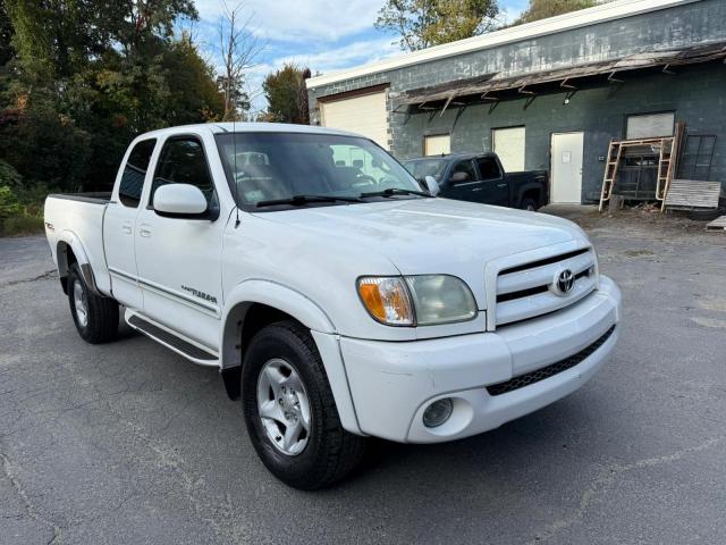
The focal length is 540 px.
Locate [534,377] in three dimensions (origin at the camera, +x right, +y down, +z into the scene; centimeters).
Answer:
(80, 49, 250)

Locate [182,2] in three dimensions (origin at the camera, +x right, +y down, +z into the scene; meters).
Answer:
(-10.67, -15.88, 31.69)

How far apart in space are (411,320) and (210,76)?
130 ft

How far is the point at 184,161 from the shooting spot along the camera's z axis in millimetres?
3736

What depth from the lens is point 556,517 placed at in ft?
8.28

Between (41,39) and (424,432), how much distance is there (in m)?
30.9

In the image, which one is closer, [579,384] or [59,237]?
[579,384]

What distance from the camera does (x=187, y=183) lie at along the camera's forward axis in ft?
11.9

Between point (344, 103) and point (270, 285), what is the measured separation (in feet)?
66.7

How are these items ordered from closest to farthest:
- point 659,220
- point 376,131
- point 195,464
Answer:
point 195,464, point 659,220, point 376,131

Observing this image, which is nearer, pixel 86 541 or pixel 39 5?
pixel 86 541

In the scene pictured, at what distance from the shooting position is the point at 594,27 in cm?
1464

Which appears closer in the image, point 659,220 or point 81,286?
point 81,286

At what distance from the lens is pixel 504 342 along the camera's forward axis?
2326 millimetres

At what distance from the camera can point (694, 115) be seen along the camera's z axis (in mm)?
13250

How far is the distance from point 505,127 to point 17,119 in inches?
678

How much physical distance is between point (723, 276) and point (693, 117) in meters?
7.88

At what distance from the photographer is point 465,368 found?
7.20ft

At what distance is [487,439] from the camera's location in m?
3.24

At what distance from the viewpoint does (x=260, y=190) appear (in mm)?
3230

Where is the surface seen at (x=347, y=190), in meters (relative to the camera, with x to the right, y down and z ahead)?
(-0.10, -0.55, 3.57)

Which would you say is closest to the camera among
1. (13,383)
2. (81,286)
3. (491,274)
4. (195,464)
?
(491,274)

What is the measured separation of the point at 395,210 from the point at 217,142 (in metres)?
1.24
